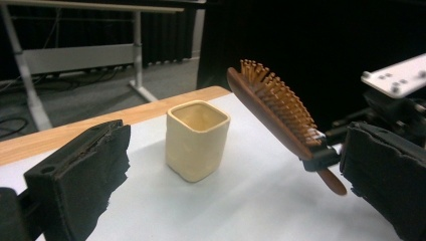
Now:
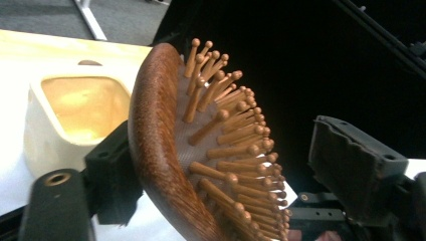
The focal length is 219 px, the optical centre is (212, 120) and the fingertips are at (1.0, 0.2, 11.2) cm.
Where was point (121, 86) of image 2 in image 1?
[205, 106]
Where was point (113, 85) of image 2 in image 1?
[200, 108]
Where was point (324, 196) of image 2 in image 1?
[347, 117]
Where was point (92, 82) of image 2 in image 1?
[190, 109]
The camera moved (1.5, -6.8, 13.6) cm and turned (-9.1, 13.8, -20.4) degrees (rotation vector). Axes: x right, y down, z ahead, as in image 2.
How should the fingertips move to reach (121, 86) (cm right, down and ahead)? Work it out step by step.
Same point in image 1: (205, 106)
Lens distortion: small
Corrected for the turn = (205, 106) rotated by (9.1, -13.8, 20.4) degrees = (163, 59)
Shift in x = 163 - 121 = 42 px
Pixels from centre = 163 - 212 = -49 px
Depth = (focal length * move right - pixels from centre * move ahead) / shift = (219 * 1.5 - (-49) * 13.6) / 42 = (328.5 - (-666.4)) / 42 = 994.9 / 42 = 23.7 cm
Right of the camera: about -10.0 cm
Down from the camera: about -3.7 cm
From the fingertips = (right, down, depth) - fingertips = (-10.0, -3.7, 23.7) - (1.0, 0.2, 11.2) = (-11.0, -3.9, 12.5) cm
Between the fingers? no
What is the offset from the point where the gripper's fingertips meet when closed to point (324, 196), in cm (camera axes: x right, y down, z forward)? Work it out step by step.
Same point in image 1: (347, 117)
Lens distortion: small
Corrected for the turn = (347, 117) rotated by (9.1, -13.8, 20.4) degrees = (283, 118)
Shift in y = 118 - 196 = -78 px
Pixels from centre = 118 - 120 = -2 px
Depth = (focal length * move down - pixels from centre * move ahead) / shift = (219 * (-6.8) - (-2) * 13.6) / (-78) = (-1489.2 - (-27.2)) / (-78) = -1462 / (-78) = 18.7 cm
Right of the camera = (x - centre x) * depth / focal length = (324 - 212) * 18.7 / 219 = 9.6 cm
Down from the camera = (y - centre y) * depth / focal length = (196 - 120) * 18.7 / 219 = 6.5 cm
From the fingertips = (right, down, depth) - fingertips = (9.6, 6.5, 18.7) - (1.0, 0.2, 11.2) = (8.6, 6.3, 7.5) cm
Between the fingers? no
